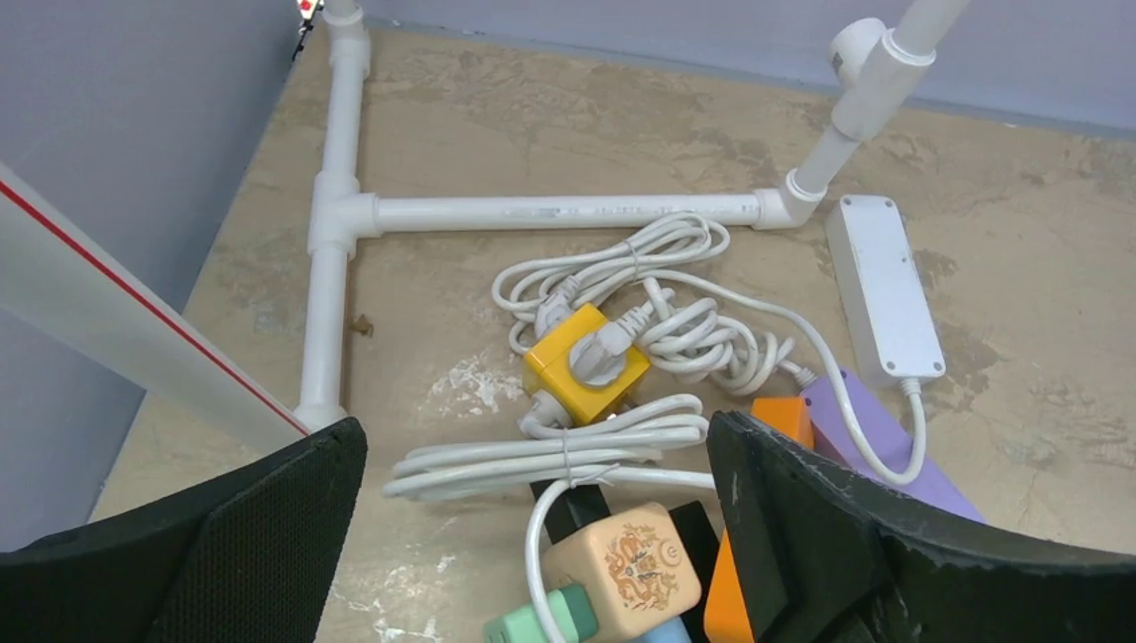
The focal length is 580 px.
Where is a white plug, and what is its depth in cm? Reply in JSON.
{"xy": [608, 342], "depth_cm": 33.2}
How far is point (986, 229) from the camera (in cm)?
51.1
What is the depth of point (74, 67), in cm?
32.3
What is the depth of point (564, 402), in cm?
34.6
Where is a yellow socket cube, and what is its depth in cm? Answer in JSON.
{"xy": [564, 347], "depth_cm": 35.3}
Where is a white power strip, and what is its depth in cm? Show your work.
Pixel: (880, 284)
Edges: (843, 300), (920, 279)
Size in the image = sqrt((920 - 843)^2 + (300 - 279)^2) = 80 px
True size: about 5.8 cm
Distance from the camera = focal length * true size / size in the image = 580 * 5.8 / 80 = 42.0 cm
